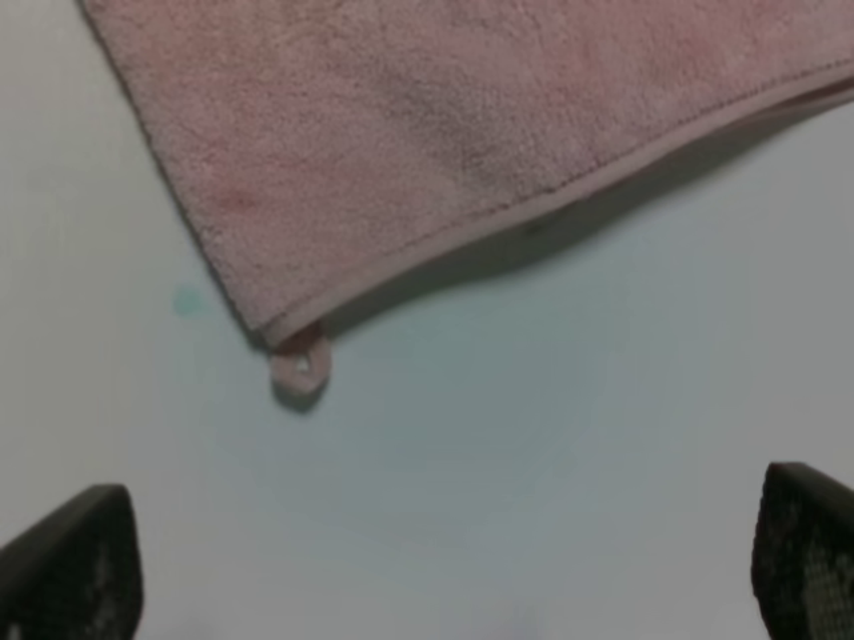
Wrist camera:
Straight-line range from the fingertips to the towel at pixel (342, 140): 143mm.
